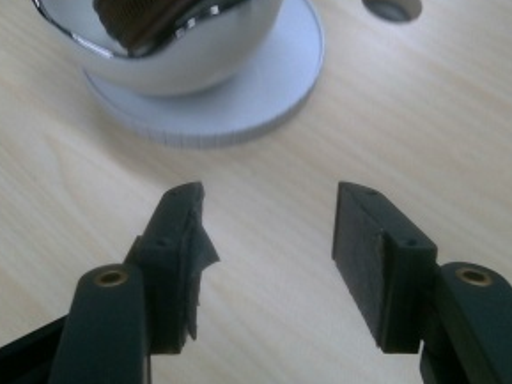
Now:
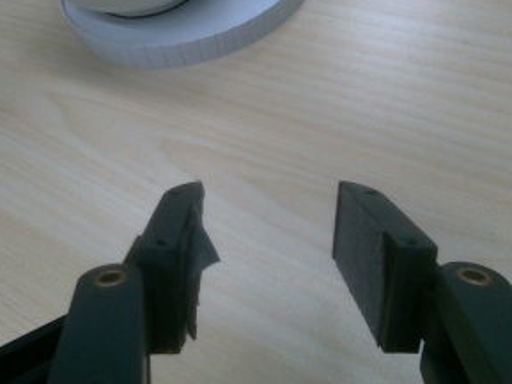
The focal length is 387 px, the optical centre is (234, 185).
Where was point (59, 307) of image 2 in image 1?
hidden
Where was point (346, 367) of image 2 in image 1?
out of view
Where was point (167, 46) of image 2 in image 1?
[170, 132]
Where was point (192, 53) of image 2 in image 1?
[191, 141]
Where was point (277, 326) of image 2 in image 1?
out of view
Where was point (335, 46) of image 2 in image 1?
[316, 169]
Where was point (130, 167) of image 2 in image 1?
[113, 243]
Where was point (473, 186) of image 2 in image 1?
hidden
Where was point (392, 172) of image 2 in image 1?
[330, 309]
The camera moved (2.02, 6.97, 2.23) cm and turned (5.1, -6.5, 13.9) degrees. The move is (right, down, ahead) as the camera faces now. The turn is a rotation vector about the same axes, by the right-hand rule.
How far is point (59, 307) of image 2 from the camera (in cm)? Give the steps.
Match in image 1: hidden, so can't triangulate
Depth by eye ≈ 15.4 cm
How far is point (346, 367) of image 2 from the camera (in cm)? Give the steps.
Match in image 1: out of view, so can't triangulate
Depth by eye ≈ 12.7 cm
